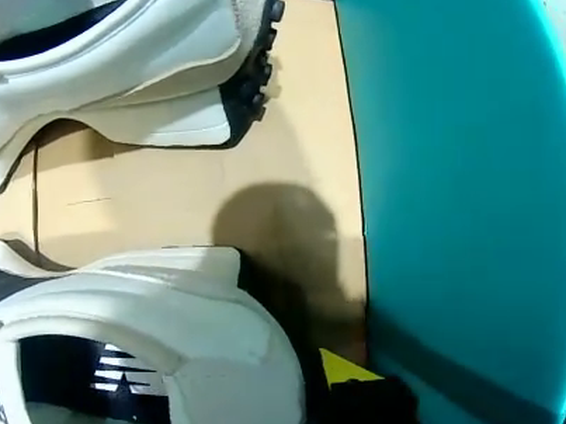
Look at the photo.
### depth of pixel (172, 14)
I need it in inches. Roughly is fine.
Looks like 3 inches.

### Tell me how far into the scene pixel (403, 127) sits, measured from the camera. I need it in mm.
About 117 millimeters.

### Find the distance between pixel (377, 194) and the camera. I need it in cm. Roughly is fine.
The camera is 15 centimeters from pixel (377, 194).

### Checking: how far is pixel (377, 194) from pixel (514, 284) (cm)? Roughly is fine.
Estimated: 9 centimeters.

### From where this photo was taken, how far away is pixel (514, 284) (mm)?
61 millimeters from the camera.

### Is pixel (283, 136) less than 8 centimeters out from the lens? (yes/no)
no

